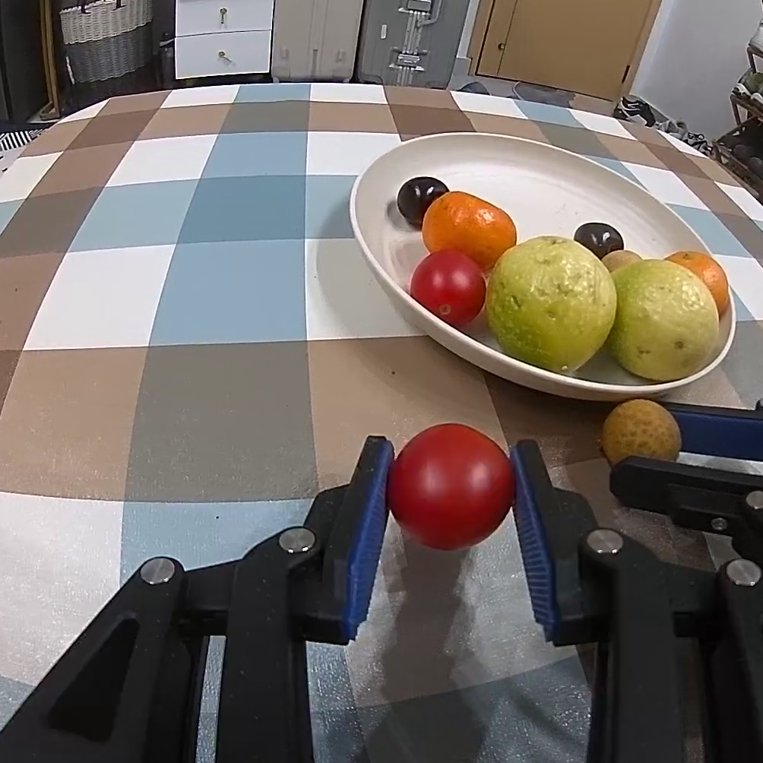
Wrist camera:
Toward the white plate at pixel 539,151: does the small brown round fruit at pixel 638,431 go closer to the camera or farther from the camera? farther
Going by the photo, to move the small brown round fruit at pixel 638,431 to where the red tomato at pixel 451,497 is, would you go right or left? left
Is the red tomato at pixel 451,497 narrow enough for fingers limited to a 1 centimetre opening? nope
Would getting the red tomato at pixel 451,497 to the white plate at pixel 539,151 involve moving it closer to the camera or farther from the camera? farther
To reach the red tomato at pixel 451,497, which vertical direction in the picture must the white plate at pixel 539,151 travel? down
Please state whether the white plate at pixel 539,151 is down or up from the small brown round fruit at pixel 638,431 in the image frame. up
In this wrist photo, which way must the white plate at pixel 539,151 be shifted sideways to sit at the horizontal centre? left
